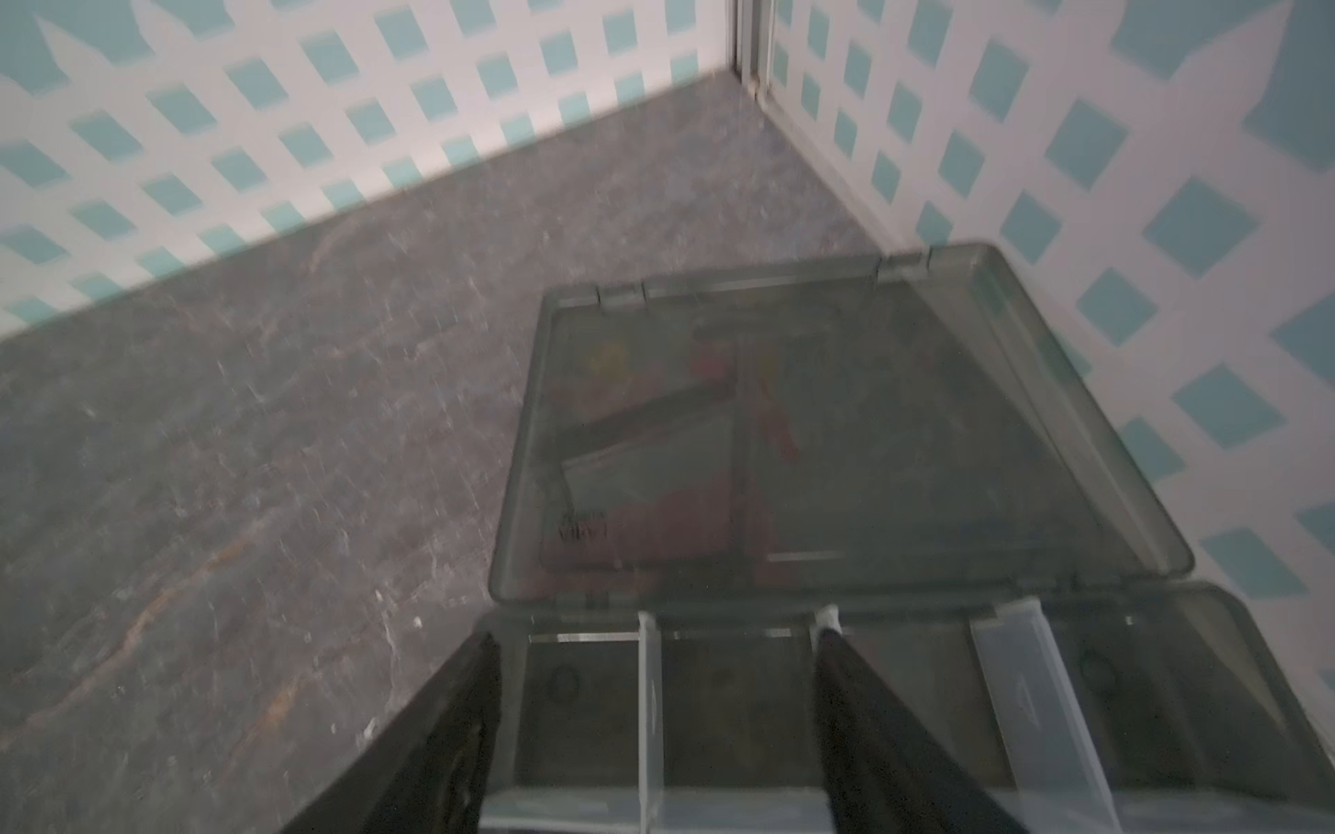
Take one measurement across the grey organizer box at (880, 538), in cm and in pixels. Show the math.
Actual size ≈ 33.6 cm
Endpoints: (498, 539), (1181, 538)
Size in the image = √((1181 - 498)² + (539 - 538)²) = 683 px
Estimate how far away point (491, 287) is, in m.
0.357
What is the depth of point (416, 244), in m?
0.391
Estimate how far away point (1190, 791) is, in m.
0.183
